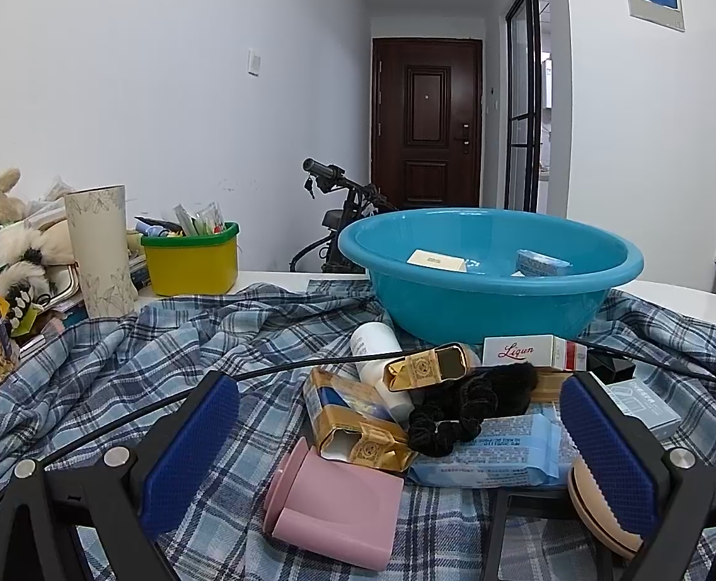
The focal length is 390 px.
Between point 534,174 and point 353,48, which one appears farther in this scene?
point 353,48

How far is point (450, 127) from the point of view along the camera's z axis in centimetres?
375.2

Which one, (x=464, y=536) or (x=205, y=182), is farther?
(x=205, y=182)

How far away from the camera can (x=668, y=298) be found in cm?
45.7

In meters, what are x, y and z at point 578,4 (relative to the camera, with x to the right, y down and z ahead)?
(0.895, -1.199, 1.091)

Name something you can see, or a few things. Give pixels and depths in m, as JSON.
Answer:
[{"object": "pale blue wipes pack", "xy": [500, 451], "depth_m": 0.186}, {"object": "white-and-red carton", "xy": [527, 349], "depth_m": 0.246}, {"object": "blue basin", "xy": [489, 279], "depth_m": 0.274}, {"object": "rumpled plaid cloth", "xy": [192, 352], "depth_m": 0.322}, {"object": "patterned tube", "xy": [99, 252], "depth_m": 0.375}, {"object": "blue box", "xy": [543, 262], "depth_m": 0.418}]

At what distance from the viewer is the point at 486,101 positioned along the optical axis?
3.45m

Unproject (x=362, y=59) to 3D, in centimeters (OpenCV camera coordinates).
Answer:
(-0.2, -214.4, 315.5)

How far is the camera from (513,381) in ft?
0.75

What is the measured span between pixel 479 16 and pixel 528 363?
4294 mm

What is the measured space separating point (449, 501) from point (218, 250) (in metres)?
0.42

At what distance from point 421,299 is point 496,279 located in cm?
8.1

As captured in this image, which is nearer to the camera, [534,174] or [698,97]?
[698,97]

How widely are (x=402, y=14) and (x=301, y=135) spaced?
106.00 inches

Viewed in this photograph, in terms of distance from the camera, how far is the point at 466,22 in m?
3.27

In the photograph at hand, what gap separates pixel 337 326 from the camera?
431 mm

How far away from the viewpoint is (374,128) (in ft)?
12.87

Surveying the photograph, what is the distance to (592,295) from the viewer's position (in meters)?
0.30
